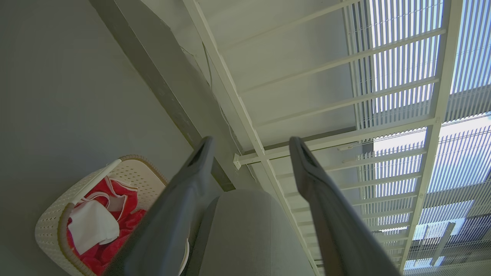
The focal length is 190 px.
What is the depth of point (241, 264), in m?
0.515
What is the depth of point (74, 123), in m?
0.422
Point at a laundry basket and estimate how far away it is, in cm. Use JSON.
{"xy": [130, 169], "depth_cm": 40.6}
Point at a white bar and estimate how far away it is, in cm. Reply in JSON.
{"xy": [343, 60], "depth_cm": 67.7}
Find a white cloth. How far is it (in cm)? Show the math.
Pixel: (94, 226)
Edge pixels: (83, 203), (100, 244)
Apparent size = √((100 - 83)² + (244 - 203)²) = 44 px
True size ≈ 8.9 cm
Distance from the camera = focal length · true size / apparent size = 190 · 8.9 / 44 = 38.4 cm
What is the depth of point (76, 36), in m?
0.465
